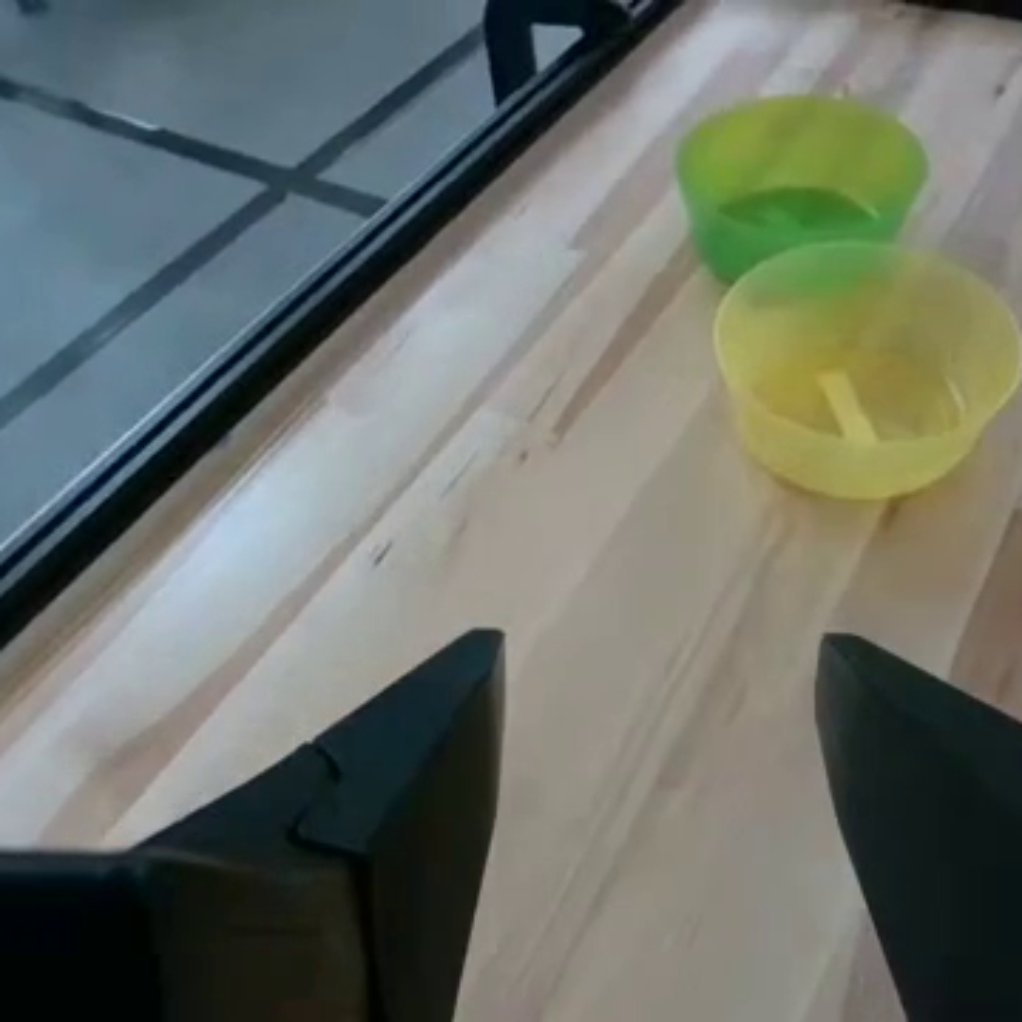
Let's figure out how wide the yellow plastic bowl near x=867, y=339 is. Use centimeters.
It measures about 11.4 centimeters.
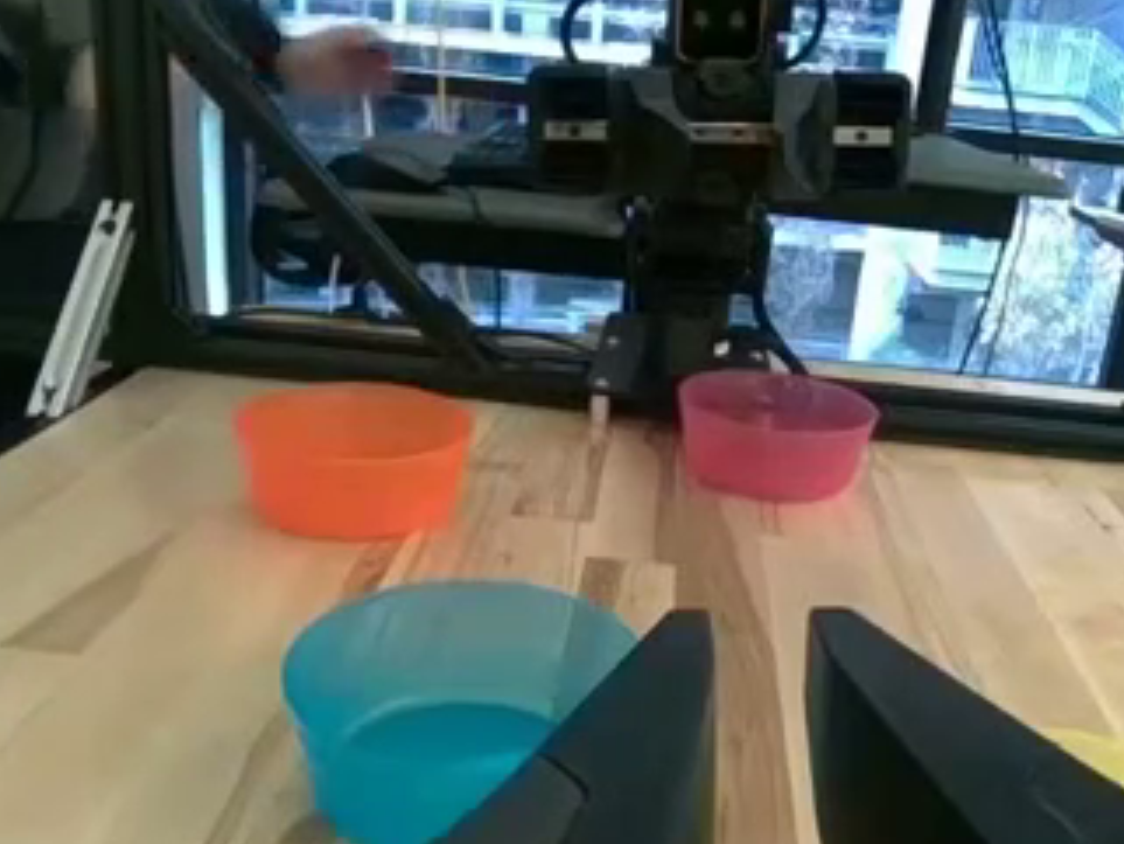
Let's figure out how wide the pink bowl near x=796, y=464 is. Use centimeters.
It measures about 10.7 centimeters.
